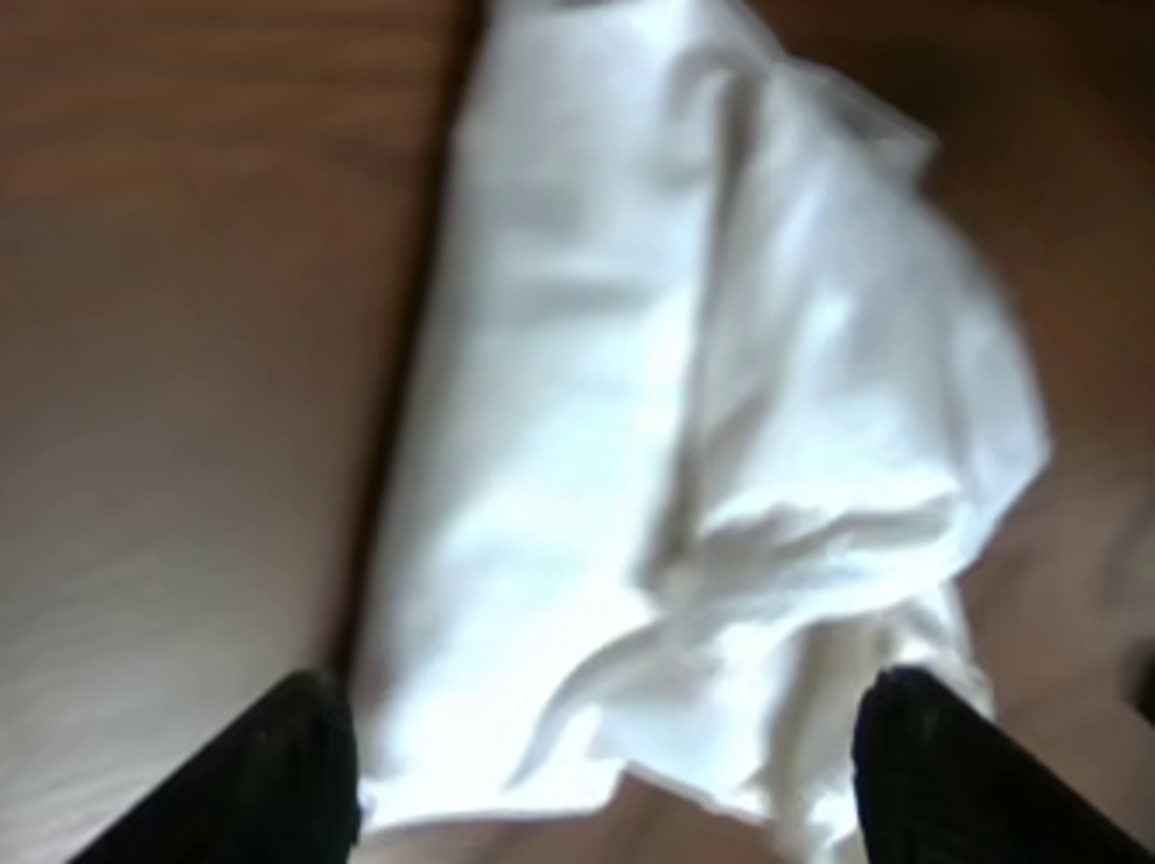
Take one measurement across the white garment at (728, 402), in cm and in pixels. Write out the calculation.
True size ≈ 18.8 cm
Opposite edges: (656, 781), (794, 60)
Size in pixels = sqrt((794 - 656)^2 + (781 - 60)^2) = 734 px
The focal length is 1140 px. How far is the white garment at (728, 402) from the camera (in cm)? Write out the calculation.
Depth = focal length * true size / size in pixels = 1140 * 18.8 / 734 = 29.2 cm
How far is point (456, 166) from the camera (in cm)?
27.5
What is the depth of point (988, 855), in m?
0.066
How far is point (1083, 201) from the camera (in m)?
0.422
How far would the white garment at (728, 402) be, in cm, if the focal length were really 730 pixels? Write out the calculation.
Depth = focal length * true size / size in pixels = 730 * 18.8 / 734 = 18.7 cm
